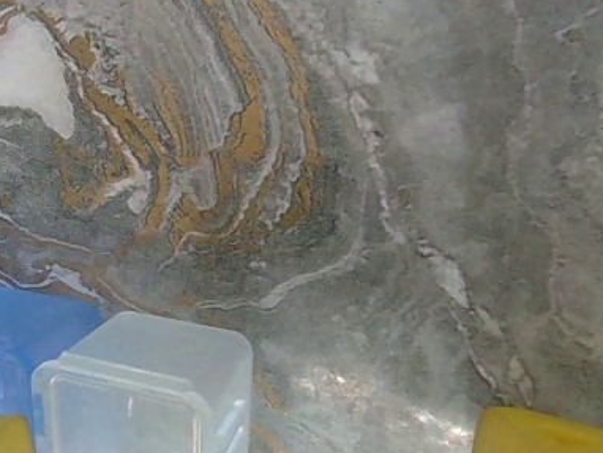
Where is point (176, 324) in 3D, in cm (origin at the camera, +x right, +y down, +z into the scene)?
(-2.1, 1.6, 10.2)

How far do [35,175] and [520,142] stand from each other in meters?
0.080

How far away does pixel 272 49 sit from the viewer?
0.090 metres

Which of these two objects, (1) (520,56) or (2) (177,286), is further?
(2) (177,286)

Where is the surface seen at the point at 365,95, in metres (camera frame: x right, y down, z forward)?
(0.009, -0.019, 0.088)

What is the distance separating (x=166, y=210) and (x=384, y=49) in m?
0.043

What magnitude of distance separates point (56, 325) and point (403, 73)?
2.61 inches

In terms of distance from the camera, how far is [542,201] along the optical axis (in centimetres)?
8.6

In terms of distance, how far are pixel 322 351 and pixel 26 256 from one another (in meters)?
0.058

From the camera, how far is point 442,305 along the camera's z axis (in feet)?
0.308

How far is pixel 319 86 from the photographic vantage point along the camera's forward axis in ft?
0.294

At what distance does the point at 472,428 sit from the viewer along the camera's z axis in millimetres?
98

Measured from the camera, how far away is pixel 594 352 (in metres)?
0.090

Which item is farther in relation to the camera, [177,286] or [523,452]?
[177,286]

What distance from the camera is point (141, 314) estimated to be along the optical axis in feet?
0.342

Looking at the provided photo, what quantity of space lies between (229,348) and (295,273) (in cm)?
1.6

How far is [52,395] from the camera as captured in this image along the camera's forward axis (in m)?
0.088

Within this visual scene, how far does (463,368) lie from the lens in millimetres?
96

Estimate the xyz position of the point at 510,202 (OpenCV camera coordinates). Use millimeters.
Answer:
(29, -3, 87)
